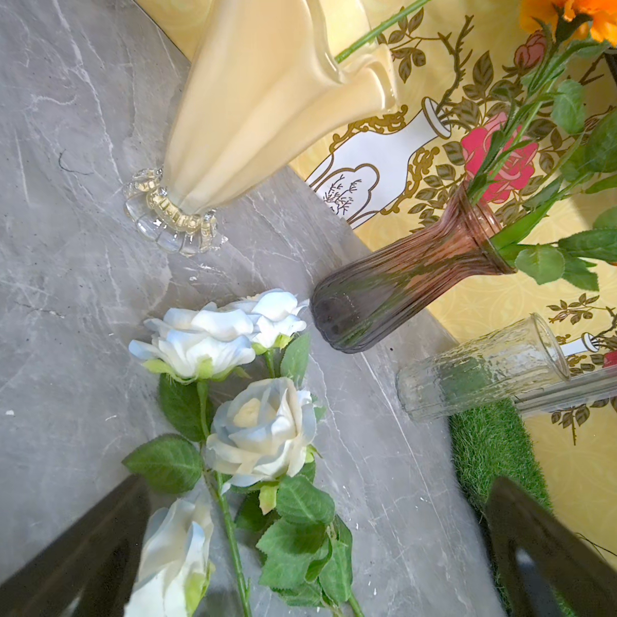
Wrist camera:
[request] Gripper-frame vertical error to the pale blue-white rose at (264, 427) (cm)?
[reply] It's 8.2 cm down in the gripper's frame.
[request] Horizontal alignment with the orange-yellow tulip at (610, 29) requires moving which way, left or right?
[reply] That's right.
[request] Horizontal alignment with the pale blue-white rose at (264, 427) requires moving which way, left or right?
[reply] That's left.
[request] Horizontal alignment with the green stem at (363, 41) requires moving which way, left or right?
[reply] That's right.
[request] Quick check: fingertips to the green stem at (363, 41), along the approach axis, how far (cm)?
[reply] 25.5 cm.
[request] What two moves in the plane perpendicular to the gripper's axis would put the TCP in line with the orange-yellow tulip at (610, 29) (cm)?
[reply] The gripper should go 19.2 cm right and 13.4 cm up.
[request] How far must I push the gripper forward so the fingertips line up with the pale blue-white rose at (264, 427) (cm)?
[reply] 10.2 cm along the approach axis.
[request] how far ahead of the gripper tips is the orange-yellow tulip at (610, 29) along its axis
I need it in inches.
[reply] 8.2 in forward.
